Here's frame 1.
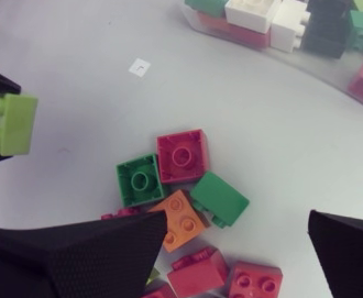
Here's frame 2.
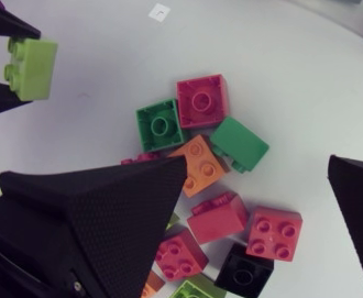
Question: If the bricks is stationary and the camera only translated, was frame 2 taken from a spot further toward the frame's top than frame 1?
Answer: no

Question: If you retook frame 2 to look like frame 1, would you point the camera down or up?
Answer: up

